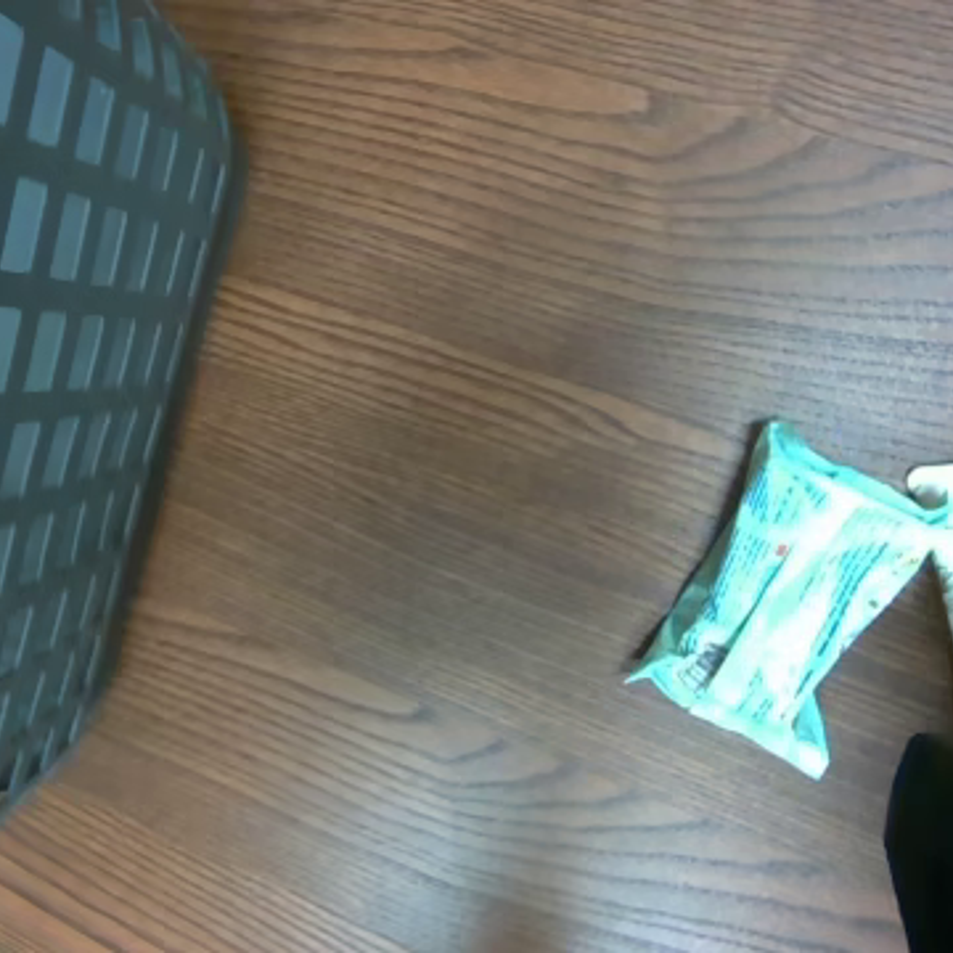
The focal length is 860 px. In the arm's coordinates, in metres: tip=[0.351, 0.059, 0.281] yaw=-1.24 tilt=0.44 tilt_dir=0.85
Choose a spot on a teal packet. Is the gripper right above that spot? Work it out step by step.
Teal packet: pixel (816, 557)
Where the gripper would land: (568, 506)
Gap right in the image ≈ 0.099 m
Gap up in the image ≈ -0.016 m
Image right, in the arm's axes = (cos(yaw), sin(yaw)) = (cos(-1.24), sin(-1.24)) = (0.325, -0.946)
Image up, in the arm's axes = (-sin(yaw), cos(yaw)) = (0.946, 0.325)
Move = gap right × image right + gap up × image up = 0.099 × (0.325, -0.946) + (-0.016) × (0.946, 0.325) = (0.017, -0.099) m
Goal = tip + move = (0.351, 0.059) + (0.017, -0.099) = (0.368, -0.040) m
Distance to move = √(0.017² + (-0.099)²) = 0.100 m
Lined up (within 0.02 m)? 0.100 ≥ 0.02, so no
